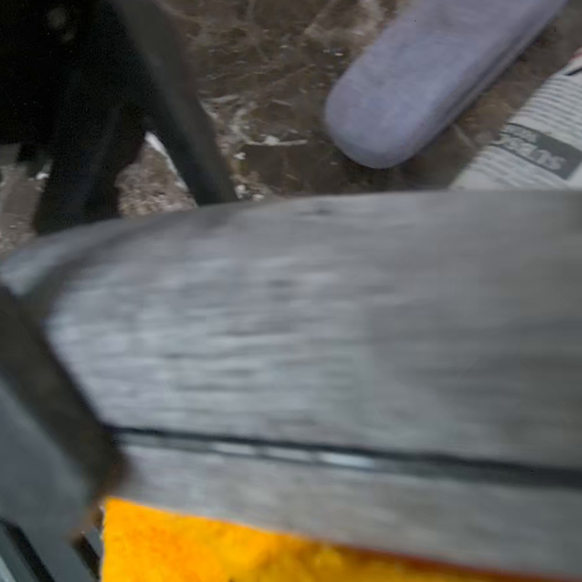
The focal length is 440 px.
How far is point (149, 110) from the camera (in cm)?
10.5
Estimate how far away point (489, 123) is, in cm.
25.9
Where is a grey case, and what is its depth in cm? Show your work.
Pixel: (436, 59)
Edges: (415, 1), (493, 81)
Size in the image = √((493 - 415)² + (81 - 1)²) = 112 px
True size ≈ 6.2 cm
Distance = focal length × true size / size in the image = 440 × 6.2 / 112 = 24.4 cm
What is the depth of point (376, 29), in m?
0.29
